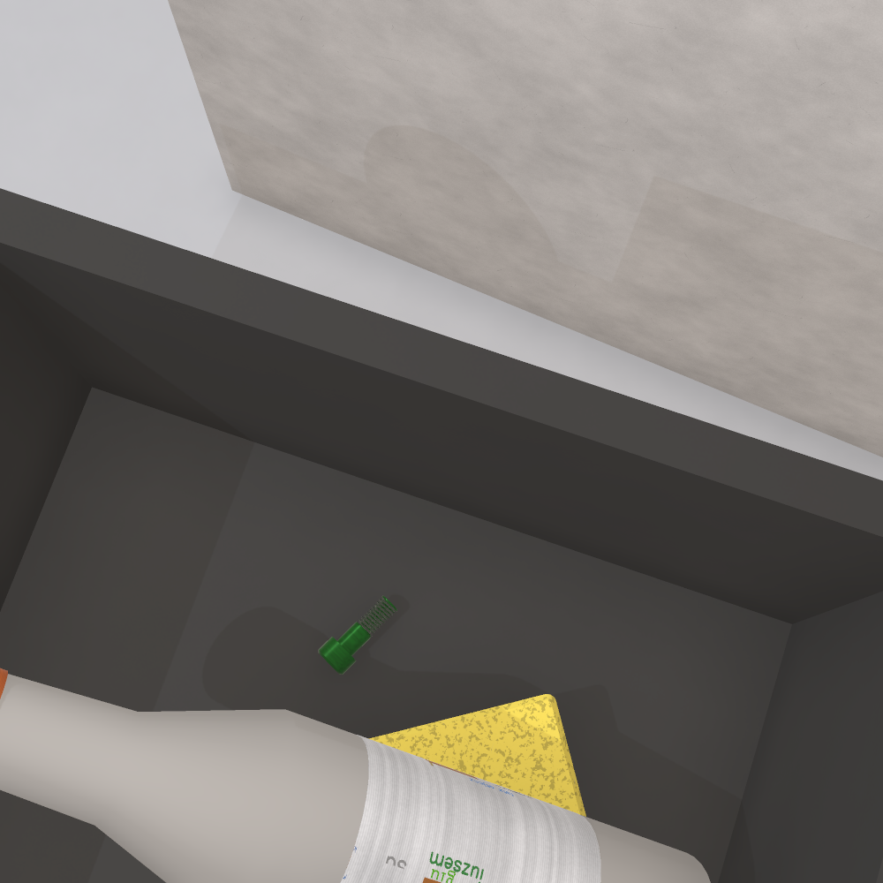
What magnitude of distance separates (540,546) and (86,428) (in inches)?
6.83

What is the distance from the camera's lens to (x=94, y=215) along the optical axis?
1343 millimetres

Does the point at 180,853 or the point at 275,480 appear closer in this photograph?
the point at 180,853

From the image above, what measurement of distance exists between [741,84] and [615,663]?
41.6 centimetres

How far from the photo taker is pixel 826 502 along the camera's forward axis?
1.177 feet

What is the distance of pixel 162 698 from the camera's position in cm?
51.1

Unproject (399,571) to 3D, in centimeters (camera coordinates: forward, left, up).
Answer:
(52.1, 1.5, -4.7)

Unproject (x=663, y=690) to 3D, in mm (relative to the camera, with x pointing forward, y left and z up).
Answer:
(513, -80, -89)

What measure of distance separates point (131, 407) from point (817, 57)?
0.423 metres

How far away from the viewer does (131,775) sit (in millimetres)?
377

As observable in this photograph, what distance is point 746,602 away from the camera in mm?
508

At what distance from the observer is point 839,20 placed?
0.711m

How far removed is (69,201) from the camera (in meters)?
1.346

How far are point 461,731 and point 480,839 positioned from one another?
0.079 m

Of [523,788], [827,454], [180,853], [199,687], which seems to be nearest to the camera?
[180,853]

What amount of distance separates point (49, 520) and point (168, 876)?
17.9 centimetres

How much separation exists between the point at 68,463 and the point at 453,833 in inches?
8.60

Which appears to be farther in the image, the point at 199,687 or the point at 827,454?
the point at 827,454

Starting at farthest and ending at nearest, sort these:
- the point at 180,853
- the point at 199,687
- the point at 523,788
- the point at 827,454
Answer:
the point at 827,454 > the point at 199,687 > the point at 523,788 > the point at 180,853

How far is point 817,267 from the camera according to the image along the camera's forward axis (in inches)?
38.83

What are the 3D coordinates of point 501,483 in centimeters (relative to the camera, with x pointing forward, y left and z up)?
(45.1, -1.9, -1.3)

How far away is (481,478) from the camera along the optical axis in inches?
17.88
